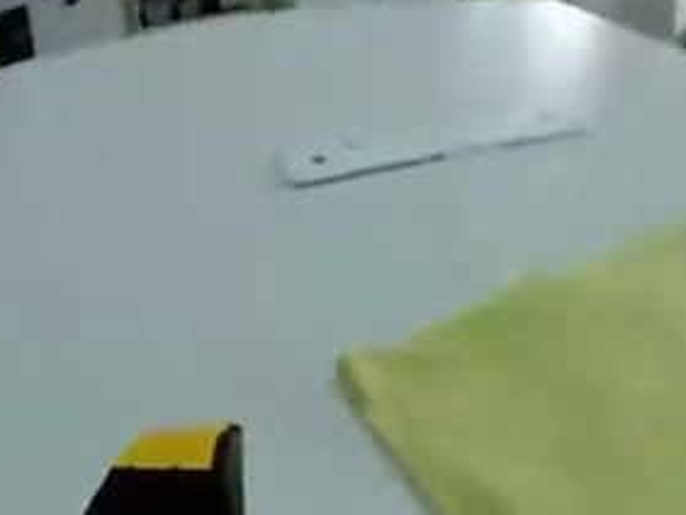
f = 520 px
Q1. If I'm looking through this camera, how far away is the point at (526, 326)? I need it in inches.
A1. About 9.7in.

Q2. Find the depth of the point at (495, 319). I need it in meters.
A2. Roughly 0.253m from the viewpoint.

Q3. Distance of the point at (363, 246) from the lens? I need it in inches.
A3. Depth: 12.3in.

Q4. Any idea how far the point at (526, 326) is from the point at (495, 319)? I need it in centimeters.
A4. 1.7cm

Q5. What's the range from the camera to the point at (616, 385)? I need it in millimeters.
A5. 210mm from the camera.

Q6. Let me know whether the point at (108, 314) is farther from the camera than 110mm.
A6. yes

